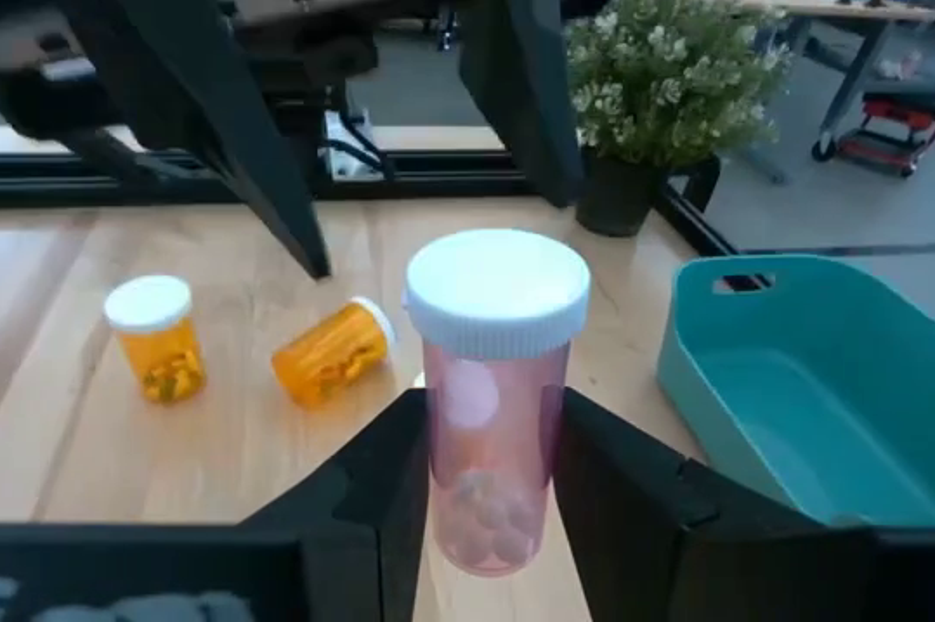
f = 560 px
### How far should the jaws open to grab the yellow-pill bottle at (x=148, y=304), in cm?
3.8

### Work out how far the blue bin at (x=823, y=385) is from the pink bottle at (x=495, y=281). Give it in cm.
40.2

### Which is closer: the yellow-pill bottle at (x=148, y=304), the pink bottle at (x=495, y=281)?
pink bottle

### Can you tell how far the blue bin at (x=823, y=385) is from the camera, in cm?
38.0

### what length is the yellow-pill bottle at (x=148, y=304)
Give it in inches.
3.0

